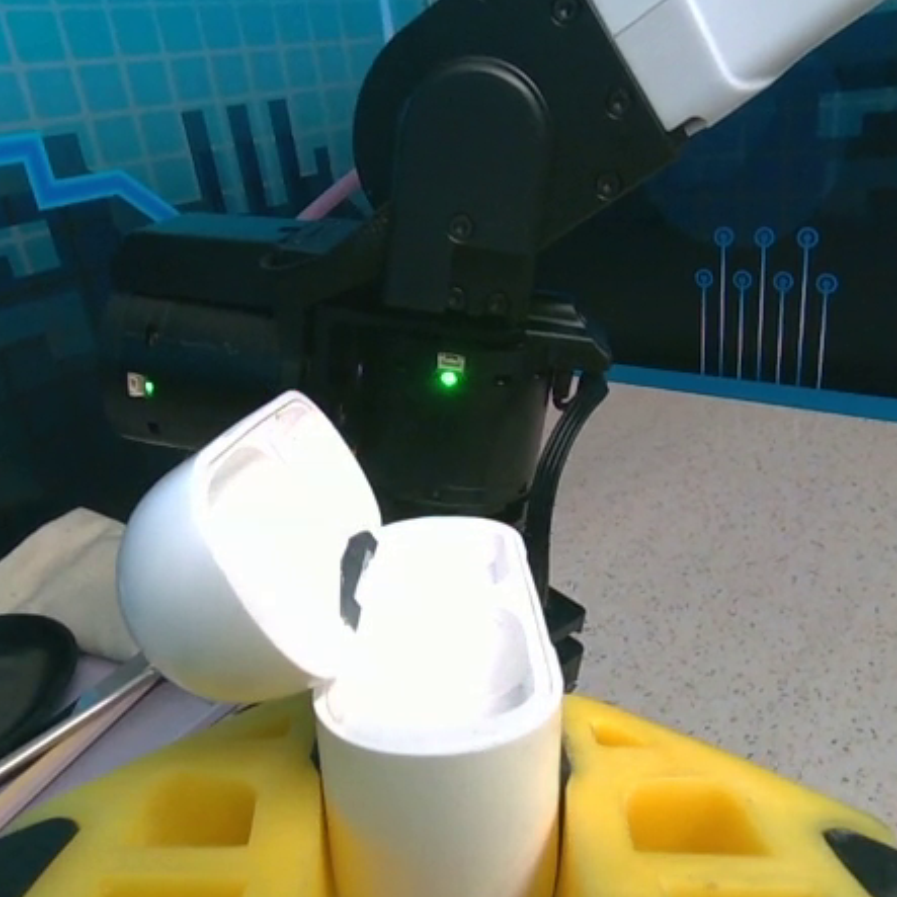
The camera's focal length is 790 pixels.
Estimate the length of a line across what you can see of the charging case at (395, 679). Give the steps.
True span ≈ 4.8 cm
Edge pixels: (214, 439), (552, 887)
Apparent span = √((552 − 214)² + (887 − 439)²) = 561 px
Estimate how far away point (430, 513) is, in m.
0.221
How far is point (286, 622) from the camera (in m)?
0.060
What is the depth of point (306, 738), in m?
0.076
